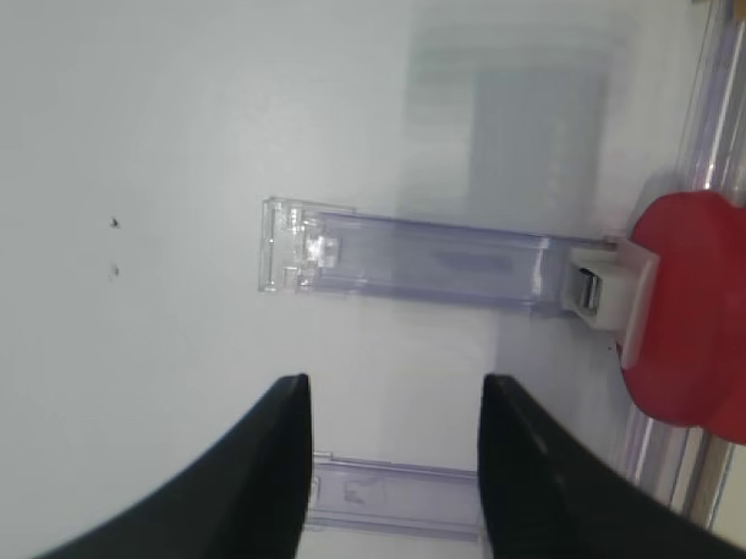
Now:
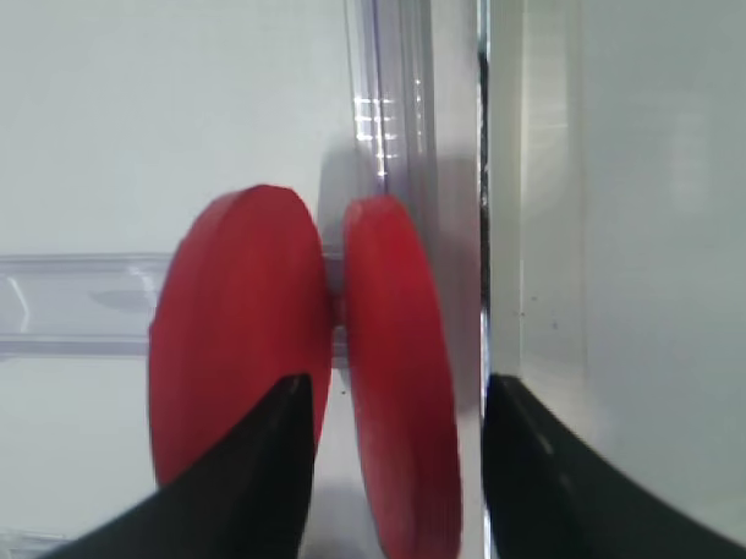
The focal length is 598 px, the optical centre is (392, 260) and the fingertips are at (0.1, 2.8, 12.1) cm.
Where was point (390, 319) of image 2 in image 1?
out of view
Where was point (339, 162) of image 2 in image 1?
[660, 180]
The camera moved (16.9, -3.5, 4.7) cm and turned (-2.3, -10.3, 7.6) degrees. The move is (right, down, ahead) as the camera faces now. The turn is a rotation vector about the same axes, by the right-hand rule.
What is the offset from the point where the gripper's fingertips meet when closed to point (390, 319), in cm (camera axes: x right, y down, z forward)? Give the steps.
In image 1: out of view, so can't triangulate
Depth ≈ 10.5 cm
Right of the camera = (x - centre x) · depth / focal length = (390 - 392) · 10.5 / 598 = 0.0 cm
Down from the camera = (y - centre y) · depth / focal length = (319 - 260) · 10.5 / 598 = 1.0 cm
From the fingertips = (right, down, depth) - fingertips = (0.0, 1.0, 10.5) - (0.1, 2.8, 12.1) = (-0.1, -1.8, -1.6) cm
Is that point where the fingertips would close? no
